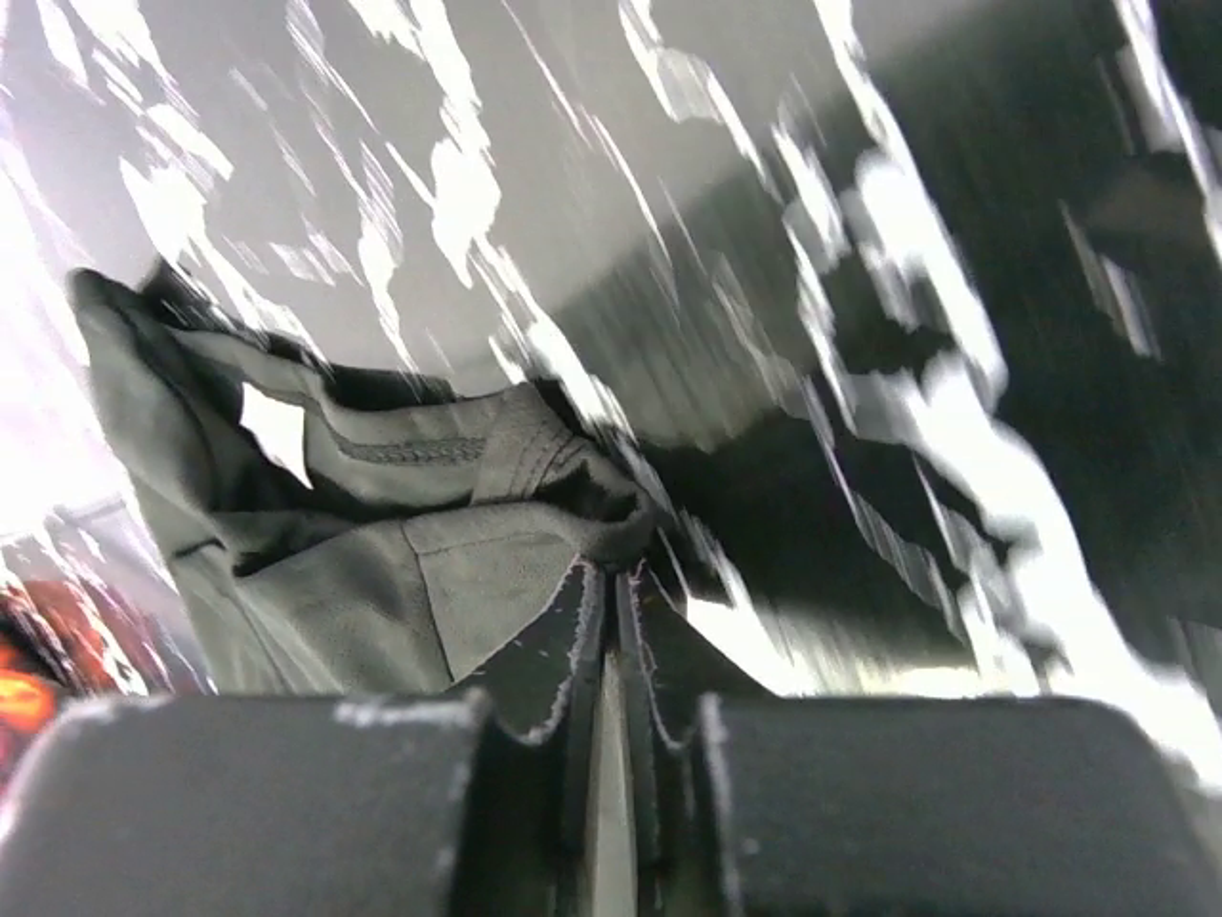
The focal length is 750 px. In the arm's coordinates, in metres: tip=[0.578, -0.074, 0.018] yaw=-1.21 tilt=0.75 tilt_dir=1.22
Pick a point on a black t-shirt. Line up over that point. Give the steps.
Black t-shirt: at (346, 554)
Spot straight below the gripper: (622, 554)
Gap right in the image ≈ -0.078 m
Gap up in the image ≈ -0.020 m
Image right, in the arm's axes = (cos(yaw), sin(yaw)) = (cos(-1.21), sin(-1.21)) = (0.353, -0.936)
Image up, in the arm's axes = (-sin(yaw), cos(yaw)) = (0.936, 0.353)
Move = gap right × image right + gap up × image up = -0.078 × (0.353, -0.936) + (-0.020) × (0.936, 0.353) = (-0.046, 0.066) m
New position = tip + move = (0.578, -0.074) + (-0.046, 0.066) = (0.532, -0.008) m
Distance to move = √((-0.046)² + 0.066²) = 0.080 m
Lined up before moving (within 0.02 m)? 0.080 ≥ 0.02, so no
